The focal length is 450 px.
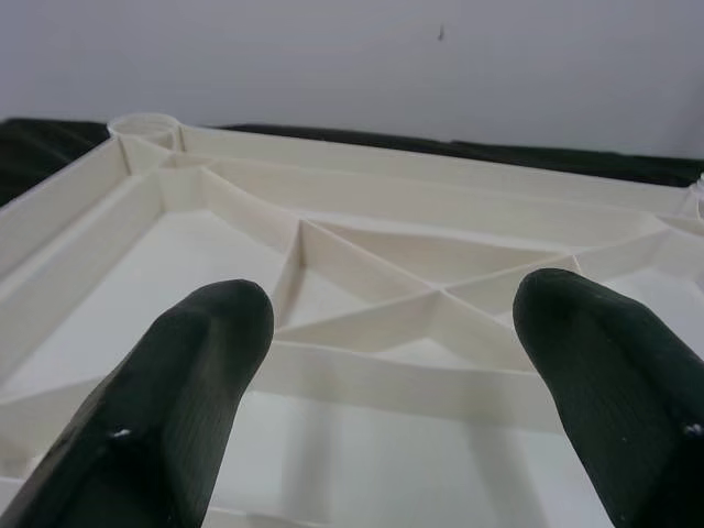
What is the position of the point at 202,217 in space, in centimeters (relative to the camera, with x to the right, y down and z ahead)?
(-10.1, -3.1, 29.8)

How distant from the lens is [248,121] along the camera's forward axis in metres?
0.428

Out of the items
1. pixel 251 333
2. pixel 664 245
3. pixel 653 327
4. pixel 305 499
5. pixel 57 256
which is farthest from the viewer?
pixel 664 245

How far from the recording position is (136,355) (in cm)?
6.4

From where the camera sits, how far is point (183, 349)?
0.215ft

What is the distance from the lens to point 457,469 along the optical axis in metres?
0.168

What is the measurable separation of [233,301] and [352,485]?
106 millimetres

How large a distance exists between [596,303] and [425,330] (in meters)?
0.151

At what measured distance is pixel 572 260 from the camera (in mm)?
261

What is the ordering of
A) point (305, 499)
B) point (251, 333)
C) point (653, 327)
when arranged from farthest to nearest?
point (305, 499) → point (251, 333) → point (653, 327)

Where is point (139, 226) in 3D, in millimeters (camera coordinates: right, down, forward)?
(-131, -23, 272)

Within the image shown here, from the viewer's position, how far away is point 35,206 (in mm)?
255

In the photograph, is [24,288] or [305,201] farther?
[305,201]

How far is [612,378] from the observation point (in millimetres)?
69

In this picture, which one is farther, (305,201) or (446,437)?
(305,201)

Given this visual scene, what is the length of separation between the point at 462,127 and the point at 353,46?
136 millimetres

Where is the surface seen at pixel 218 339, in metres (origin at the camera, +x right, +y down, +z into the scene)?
(-0.023, 0.013, 0.074)

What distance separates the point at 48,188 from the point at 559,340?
0.296m

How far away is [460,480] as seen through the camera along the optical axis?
165 millimetres

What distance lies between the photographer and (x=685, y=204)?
328 millimetres

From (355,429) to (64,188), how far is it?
235 mm

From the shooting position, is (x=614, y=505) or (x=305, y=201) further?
(x=305, y=201)

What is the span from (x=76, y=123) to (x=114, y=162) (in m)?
0.131
